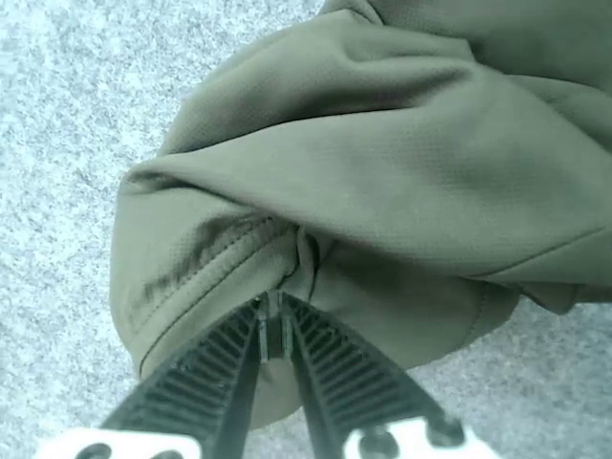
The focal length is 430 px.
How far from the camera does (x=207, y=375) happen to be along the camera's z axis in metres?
0.10

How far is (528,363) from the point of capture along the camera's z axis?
205 mm

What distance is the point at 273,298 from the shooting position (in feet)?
0.45

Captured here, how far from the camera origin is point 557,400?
211 mm

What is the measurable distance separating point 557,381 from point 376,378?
0.503 feet

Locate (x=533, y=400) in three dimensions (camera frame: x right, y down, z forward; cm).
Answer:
(11.4, 8.5, 21.2)

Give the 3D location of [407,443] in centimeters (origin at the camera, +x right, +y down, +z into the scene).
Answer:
(2.0, 3.9, 7.9)

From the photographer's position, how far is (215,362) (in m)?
0.11

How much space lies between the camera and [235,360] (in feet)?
0.35

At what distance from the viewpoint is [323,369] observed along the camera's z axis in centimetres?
10.5

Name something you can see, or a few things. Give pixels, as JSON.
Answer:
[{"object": "olive shirt", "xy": [382, 183]}]

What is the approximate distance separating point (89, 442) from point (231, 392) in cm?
3.0

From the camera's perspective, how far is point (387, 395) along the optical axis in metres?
0.10
